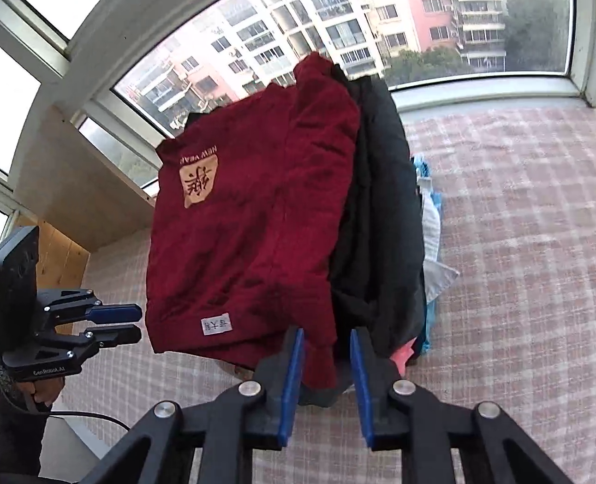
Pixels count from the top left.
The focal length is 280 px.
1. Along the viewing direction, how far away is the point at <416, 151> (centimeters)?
38.5 centimeters
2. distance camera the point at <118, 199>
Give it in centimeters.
57.6 centimeters
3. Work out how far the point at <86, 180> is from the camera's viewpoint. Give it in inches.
20.4 inches
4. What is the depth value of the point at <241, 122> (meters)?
0.253 meters
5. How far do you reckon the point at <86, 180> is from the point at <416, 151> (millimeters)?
680 millimeters
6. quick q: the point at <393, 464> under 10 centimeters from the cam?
No
